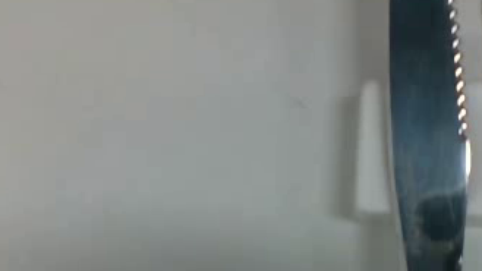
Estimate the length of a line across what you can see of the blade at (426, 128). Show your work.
Actual size ~ 1.5 cm
Endpoints: (391, 128), (465, 128)
Apparent size = 465 - 391 = 74 px
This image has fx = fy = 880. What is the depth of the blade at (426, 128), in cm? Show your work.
Depth = focal length * actual size / apparent size = 880 * 1.5 / 74 = 17.8 cm
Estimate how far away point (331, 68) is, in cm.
22.8
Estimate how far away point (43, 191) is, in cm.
23.9
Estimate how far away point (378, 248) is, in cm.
22.4
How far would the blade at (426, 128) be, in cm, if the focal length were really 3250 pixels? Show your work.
Depth = focal length * actual size / apparent size = 3250 * 1.5 / 74 = 65.9 cm
